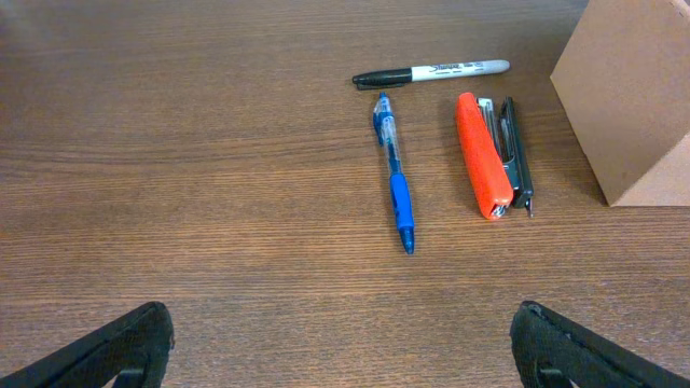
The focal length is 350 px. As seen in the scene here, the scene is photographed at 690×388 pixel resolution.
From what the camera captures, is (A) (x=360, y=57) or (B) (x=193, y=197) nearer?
(B) (x=193, y=197)

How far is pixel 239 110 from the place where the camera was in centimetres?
30.1

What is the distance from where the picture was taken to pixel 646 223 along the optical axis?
8.64 inches

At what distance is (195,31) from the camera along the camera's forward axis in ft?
1.23

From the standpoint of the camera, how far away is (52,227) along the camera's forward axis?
24.5cm

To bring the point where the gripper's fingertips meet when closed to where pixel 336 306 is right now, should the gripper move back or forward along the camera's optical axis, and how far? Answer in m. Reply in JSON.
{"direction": "forward", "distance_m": 0.108}

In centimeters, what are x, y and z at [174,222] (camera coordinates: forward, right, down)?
(24.2, -11.9, 1.9)

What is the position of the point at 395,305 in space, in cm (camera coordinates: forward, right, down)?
(20.1, 2.8, 6.4)

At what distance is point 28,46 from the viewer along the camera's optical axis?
1.243ft

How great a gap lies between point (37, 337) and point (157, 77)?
0.24 m

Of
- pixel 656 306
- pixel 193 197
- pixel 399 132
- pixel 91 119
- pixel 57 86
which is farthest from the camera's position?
pixel 57 86

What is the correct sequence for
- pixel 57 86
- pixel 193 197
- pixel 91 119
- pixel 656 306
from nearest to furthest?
1. pixel 656 306
2. pixel 193 197
3. pixel 91 119
4. pixel 57 86

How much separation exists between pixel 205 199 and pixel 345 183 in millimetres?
101

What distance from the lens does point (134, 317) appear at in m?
0.08

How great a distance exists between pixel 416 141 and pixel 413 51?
116 millimetres

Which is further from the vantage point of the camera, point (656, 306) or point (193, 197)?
point (193, 197)

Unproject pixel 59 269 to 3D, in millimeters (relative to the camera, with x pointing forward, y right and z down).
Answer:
(227, -187, 49)

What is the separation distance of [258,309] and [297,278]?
29 millimetres

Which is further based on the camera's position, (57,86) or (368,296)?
(57,86)

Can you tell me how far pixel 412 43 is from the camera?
0.34 metres

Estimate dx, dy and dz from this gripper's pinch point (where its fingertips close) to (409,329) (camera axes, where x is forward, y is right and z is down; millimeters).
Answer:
(98, 36, 41)

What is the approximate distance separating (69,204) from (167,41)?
0.674 feet

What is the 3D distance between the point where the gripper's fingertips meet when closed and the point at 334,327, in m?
0.11

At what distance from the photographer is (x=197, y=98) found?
12.36 inches

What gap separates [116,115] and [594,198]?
384 millimetres

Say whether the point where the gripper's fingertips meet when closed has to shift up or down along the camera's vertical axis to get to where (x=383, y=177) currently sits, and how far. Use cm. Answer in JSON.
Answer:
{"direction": "up", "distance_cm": 4.6}

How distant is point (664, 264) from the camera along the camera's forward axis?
0.671 ft
